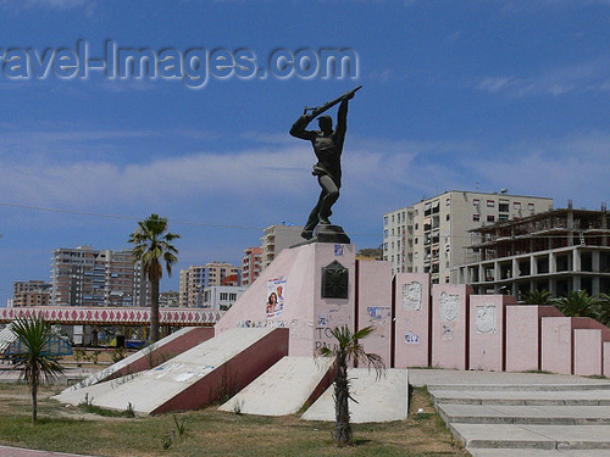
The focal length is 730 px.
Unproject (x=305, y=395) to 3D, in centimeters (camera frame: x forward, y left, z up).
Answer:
(1478, -1, -340)

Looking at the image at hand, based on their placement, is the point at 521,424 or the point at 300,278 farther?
the point at 300,278

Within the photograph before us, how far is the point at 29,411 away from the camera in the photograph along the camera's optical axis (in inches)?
619

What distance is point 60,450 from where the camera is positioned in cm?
1092

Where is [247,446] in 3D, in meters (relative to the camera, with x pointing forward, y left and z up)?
(10.96, 0.87, -3.29)

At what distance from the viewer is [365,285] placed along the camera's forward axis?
19061 mm

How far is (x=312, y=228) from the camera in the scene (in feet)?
65.4

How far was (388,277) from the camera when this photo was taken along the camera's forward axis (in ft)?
63.1

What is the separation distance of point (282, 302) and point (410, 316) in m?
3.85

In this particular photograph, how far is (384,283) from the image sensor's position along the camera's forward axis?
19149 millimetres

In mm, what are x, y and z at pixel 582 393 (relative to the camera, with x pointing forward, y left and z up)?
(16082, -6165, -3658)

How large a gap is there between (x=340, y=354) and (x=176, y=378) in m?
6.24

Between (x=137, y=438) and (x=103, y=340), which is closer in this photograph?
(x=137, y=438)

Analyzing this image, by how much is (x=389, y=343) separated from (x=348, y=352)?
8.68 meters

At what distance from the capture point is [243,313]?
2111cm

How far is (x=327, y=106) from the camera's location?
18839 mm

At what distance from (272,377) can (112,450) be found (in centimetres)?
585

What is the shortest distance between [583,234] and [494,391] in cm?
6468

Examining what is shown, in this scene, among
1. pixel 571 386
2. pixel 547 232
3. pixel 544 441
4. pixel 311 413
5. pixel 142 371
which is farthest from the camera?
pixel 547 232

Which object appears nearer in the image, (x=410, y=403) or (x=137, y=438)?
(x=137, y=438)

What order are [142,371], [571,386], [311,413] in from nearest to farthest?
[311,413], [571,386], [142,371]

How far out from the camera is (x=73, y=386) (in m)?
19.5

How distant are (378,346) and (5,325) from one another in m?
42.1
